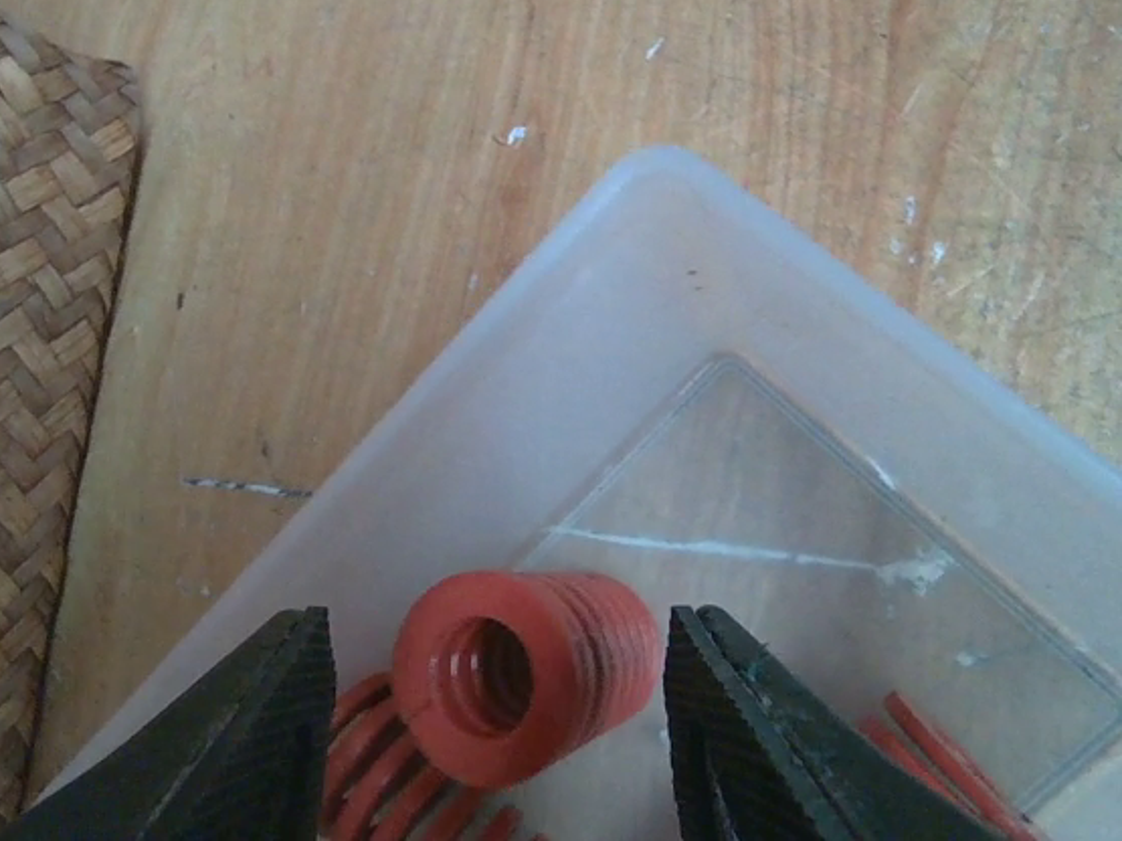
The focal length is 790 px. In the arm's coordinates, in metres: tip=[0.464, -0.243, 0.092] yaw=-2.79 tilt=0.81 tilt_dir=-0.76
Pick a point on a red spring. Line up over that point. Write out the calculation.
Red spring: at (567, 678)
Where the gripper would land: (546, 634)
Offset right in the picture ≈ 0.003 m
Offset up in the picture ≈ -0.005 m
Picture right, in the arm's axes = (cos(yaw), sin(yaw)) = (cos(-2.79), sin(-2.79)) = (-0.939, -0.344)
Picture up, in the arm's axes = (-sin(yaw), cos(yaw)) = (0.344, -0.939)
Move = offset right × picture right + offset up × picture up = 0.003 × (-0.939, -0.344) + (-0.005) × (0.344, -0.939) = (-0.005, 0.004) m
New position = tip + move = (0.464, -0.243) + (-0.005, 0.004) = (0.459, -0.239) m
Distance to move = √((-0.005)² + 0.004²) = 0.006 m
Lined up to begin with (within 0.02 m)? 0.006 < 0.02, so yes
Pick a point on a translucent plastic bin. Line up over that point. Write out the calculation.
Translucent plastic bin: at (688, 411)
Where the gripper would land: (546, 634)
Offset right in the picture ≈ 0.012 m
Offset up in the picture ≈ 0.040 m
Picture right, in the arm's axes = (cos(yaw), sin(yaw)) = (cos(-2.79), sin(-2.79)) = (-0.939, -0.344)
Picture up, in the arm's axes = (-sin(yaw), cos(yaw)) = (0.344, -0.939)
Move = offset right × picture right + offset up × picture up = 0.012 × (-0.939, -0.344) + 0.040 × (0.344, -0.939) = (0.002, -0.042) m
New position = tip + move = (0.464, -0.243) + (0.002, -0.042) = (0.466, -0.285) m
Distance to move = √(0.002² + (-0.042)²) = 0.042 m
Lined up to begin with (within 0.02 m)? 0.042 ≥ 0.02, so no
